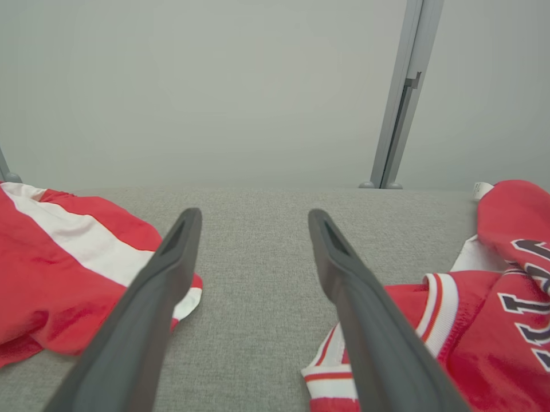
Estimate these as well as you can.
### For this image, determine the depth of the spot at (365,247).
28.5 cm

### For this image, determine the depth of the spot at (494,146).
67.1 cm

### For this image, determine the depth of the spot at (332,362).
18.2 cm

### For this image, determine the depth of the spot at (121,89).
60.4 cm

